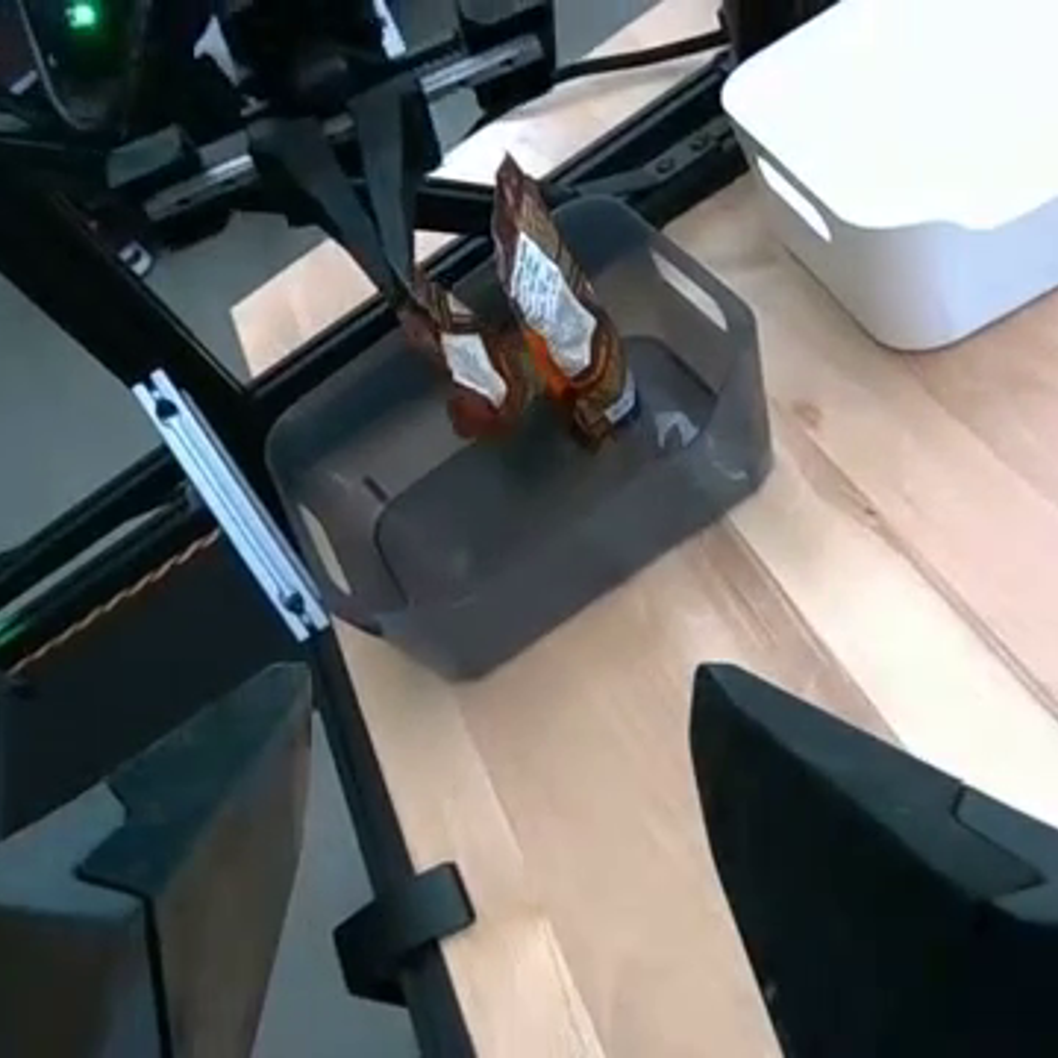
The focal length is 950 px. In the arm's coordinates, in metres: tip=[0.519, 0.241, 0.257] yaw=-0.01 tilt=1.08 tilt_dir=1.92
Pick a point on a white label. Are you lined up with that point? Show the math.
White label: at (553, 310)
Where the gripper would land if lowered straight down: (907, 1006)
Error right in the picture: about -0.051 m
Error up in the picture: about 0.254 m
Picture right, in the arm's axes = (cos(yaw), sin(yaw)) = (cos(-0.01), sin(-0.01)) = (1.000, -0.010)
Picture up, in the arm's axes = (-sin(yaw), cos(yaw)) = (0.010, 1.000)
Move = error right * picture right + error up * picture up = -0.051 * (1.000, -0.010) + 0.254 * (0.010, 1.000) = (-0.048, 0.255) m
Target = tip + move = (0.519, 0.241) + (-0.048, 0.255) = (0.471, 0.496) m
Distance to move = sqrt((-0.048)^2 + 0.255^2) = 0.259 m
Lined up (within 0.02 m)? 0.259 >= 0.02, so no
